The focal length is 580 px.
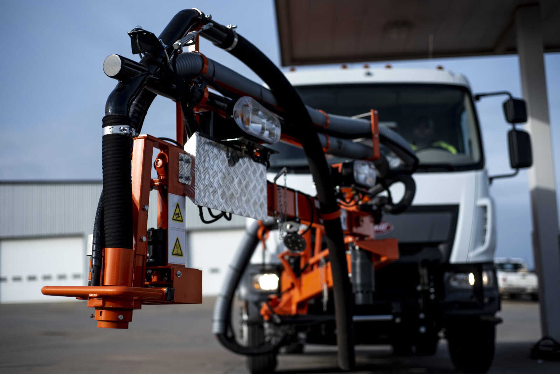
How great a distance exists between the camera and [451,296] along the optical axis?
16.4 feet

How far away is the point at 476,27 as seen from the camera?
830 cm

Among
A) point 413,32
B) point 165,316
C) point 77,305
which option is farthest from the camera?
point 77,305

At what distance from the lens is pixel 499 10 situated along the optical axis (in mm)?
7914

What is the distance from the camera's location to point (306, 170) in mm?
5289

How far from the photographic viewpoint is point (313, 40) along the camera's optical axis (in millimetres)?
8688

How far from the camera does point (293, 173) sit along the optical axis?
5289 millimetres

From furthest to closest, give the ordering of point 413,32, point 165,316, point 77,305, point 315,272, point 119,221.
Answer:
point 77,305
point 165,316
point 413,32
point 315,272
point 119,221

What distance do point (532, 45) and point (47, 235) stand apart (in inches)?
861

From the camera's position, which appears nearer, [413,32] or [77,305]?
[413,32]

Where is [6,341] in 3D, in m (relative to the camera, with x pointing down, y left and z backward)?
(0.97, 1.71, -3.64)

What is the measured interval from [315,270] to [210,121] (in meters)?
2.30

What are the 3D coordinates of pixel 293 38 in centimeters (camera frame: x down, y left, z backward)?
(-220, -20, -862)

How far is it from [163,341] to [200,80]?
7552 millimetres

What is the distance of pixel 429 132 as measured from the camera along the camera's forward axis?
5.75 metres

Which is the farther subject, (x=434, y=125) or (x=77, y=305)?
(x=77, y=305)

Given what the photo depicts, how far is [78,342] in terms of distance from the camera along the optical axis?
22.9ft

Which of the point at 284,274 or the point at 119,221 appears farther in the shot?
the point at 284,274

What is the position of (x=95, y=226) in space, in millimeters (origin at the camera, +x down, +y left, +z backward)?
(136, 644, -2033)

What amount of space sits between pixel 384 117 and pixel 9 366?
156 inches

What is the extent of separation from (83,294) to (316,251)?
3113 mm

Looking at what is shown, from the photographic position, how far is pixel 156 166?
2250 millimetres

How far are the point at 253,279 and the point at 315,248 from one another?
2.01 ft
